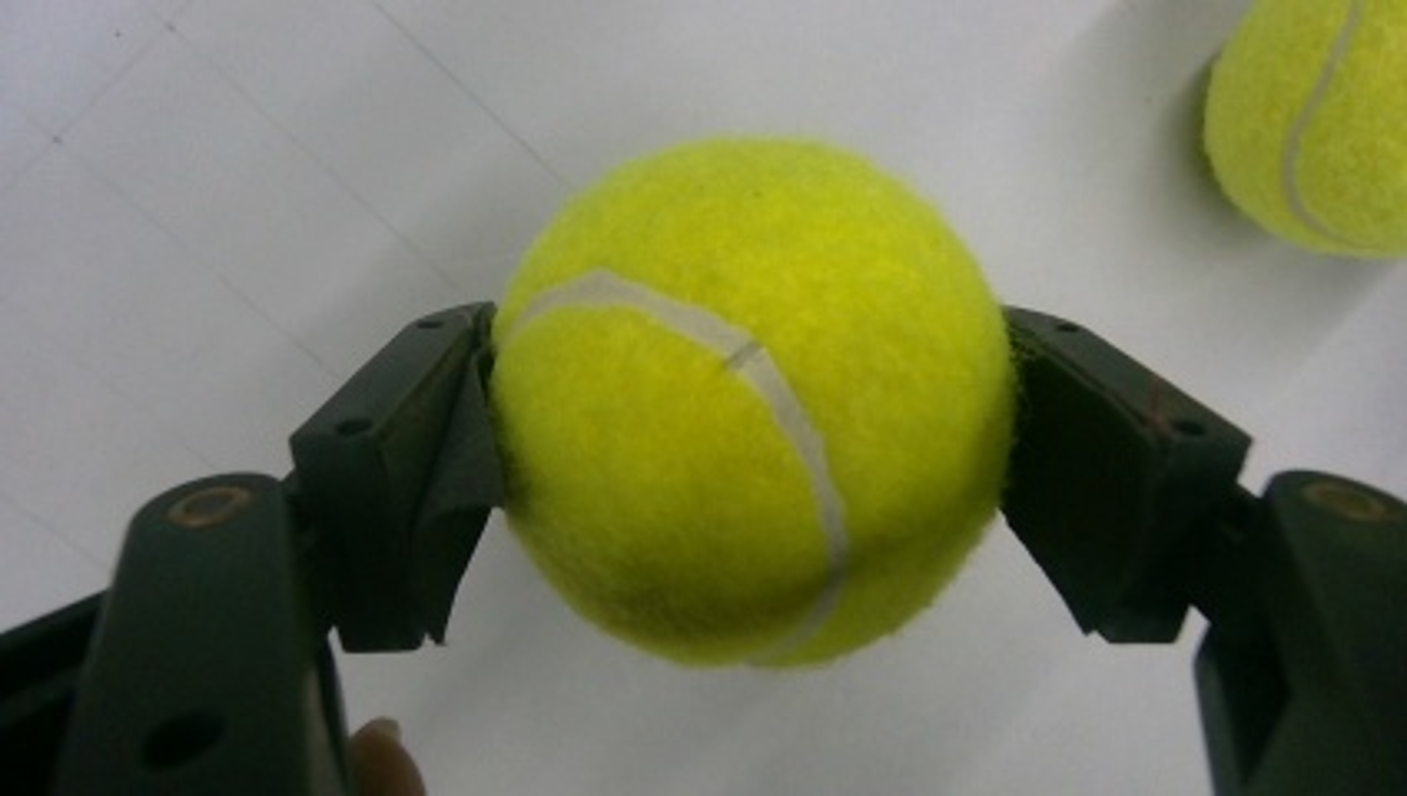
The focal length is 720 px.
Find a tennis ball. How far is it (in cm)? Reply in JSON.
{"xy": [754, 376], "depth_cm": 6.0}
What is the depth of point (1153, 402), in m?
0.07
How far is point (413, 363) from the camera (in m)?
0.08
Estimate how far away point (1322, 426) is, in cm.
18.6
